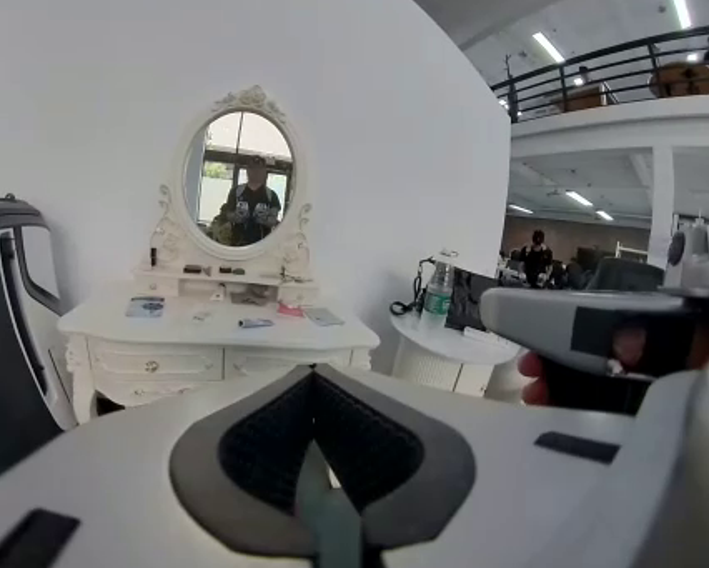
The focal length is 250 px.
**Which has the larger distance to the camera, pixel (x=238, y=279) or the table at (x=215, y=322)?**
pixel (x=238, y=279)

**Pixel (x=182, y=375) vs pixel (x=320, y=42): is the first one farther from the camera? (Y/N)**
N

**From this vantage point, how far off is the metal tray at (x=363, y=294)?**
metal tray not visible

